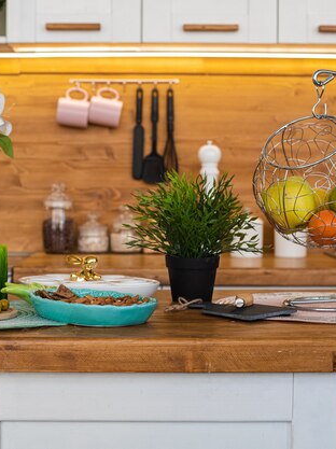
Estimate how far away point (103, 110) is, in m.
3.031
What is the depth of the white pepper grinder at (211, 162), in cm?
293.8
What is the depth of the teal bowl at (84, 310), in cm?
131.8
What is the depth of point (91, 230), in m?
2.973
